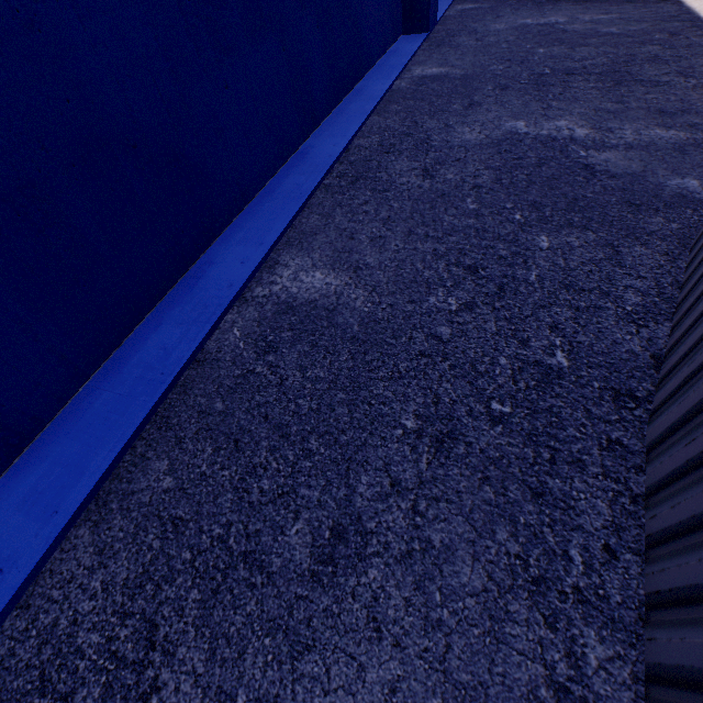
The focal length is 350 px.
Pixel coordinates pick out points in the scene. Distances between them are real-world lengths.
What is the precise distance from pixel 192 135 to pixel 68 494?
2290 millimetres

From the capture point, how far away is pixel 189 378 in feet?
6.50

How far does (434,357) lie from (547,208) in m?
1.64

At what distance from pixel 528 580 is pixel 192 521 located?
131 cm

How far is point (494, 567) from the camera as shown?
4.08 ft

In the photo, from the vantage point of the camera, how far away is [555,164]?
296cm

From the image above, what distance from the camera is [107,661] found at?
121cm

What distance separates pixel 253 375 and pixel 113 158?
1415 millimetres

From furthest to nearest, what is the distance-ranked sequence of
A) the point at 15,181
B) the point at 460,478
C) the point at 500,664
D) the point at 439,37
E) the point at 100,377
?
the point at 439,37
the point at 100,377
the point at 15,181
the point at 460,478
the point at 500,664

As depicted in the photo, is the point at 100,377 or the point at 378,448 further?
the point at 100,377

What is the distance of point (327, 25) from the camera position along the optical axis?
12.9 ft

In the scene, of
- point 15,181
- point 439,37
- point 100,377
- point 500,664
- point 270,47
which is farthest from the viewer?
point 439,37

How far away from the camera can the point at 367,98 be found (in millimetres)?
4539

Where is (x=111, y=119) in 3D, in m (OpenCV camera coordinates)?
(-1.29, -1.25, 1.89)

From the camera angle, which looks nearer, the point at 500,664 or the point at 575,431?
the point at 500,664

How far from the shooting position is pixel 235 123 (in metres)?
2.79

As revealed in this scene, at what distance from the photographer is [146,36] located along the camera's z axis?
1998 mm

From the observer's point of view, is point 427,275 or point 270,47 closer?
point 427,275

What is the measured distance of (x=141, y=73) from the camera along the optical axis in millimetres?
2000

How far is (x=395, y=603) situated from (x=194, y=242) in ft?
8.29

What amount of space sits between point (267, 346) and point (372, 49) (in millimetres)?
5646

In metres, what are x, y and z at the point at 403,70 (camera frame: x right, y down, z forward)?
(0.78, -4.21, 5.27)

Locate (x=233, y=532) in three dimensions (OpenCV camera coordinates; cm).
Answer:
(-48, 73, 143)
